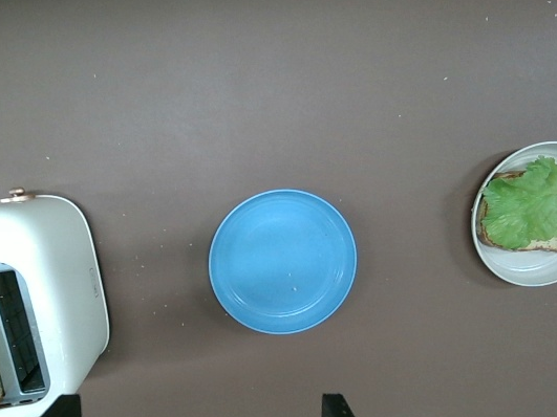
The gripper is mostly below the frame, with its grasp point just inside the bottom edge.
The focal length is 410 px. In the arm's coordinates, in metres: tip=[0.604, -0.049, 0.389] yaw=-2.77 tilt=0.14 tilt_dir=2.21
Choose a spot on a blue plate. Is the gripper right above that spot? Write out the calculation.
Blue plate: at (282, 254)
Going straight down, the gripper lands at: (210, 230)
Error right in the picture: about 0.097 m
Error up in the picture: about -0.034 m
Picture right, in the arm's axes = (cos(yaw), sin(yaw)) = (cos(-2.77), sin(-2.77)) = (-0.932, -0.363)
Picture up, in the arm's axes = (-sin(yaw), cos(yaw)) = (0.363, -0.932)
Move = error right * picture right + error up * picture up = 0.097 * (-0.932, -0.363) + (-0.034) * (0.363, -0.932) = (-0.103, -0.004) m
Target = tip + move = (0.604, -0.049) + (-0.103, -0.004) = (0.501, -0.053) m
Distance to move = sqrt((-0.103)^2 + (-0.004)^2) = 0.103 m
Lined up (within 0.02 m)? 0.103 >= 0.02, so no
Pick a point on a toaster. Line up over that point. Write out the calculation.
Toaster: at (23, 249)
Going straight down, the gripper lands at: (210, 230)
Error right in the picture: about -0.176 m
Error up in the picture: about 0.014 m (measured in the arm's xy plane; from this camera angle, the point appears below the landing spot)
Picture right, in the arm's axes = (cos(yaw), sin(yaw)) = (cos(-2.77), sin(-2.77)) = (-0.932, -0.363)
Picture up, in the arm's axes = (-sin(yaw), cos(yaw)) = (0.363, -0.932)
Move = error right * picture right + error up * picture up = -0.176 * (-0.932, -0.363) + 0.014 * (0.363, -0.932) = (0.169, 0.051) m
Target = tip + move = (0.604, -0.049) + (0.169, 0.051) = (0.773, 0.002) m
Distance to move = sqrt(0.169^2 + 0.051^2) = 0.177 m
Lined up already (within 0.02 m)? 0.177 >= 0.02, so no
